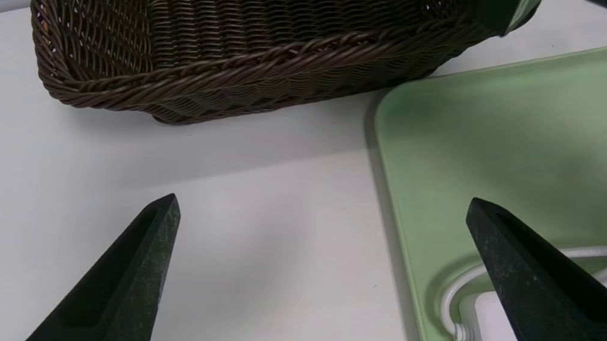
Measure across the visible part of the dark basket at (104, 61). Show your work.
True span ≈ 26.2 cm
Edge pixels: (37, 62), (444, 62)
Span in pixels = 444 − 37 = 407 px
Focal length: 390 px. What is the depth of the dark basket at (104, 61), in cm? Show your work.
Depth = focal length × true span / span in pixels = 390 × 26.2 / 407 = 25.1 cm
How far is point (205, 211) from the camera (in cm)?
30.1
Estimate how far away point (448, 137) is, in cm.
29.3
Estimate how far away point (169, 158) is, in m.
0.317
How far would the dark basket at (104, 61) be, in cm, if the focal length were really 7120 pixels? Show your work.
Depth = focal length × true span / span in pixels = 7120 × 26.2 / 407 = 458.3 cm
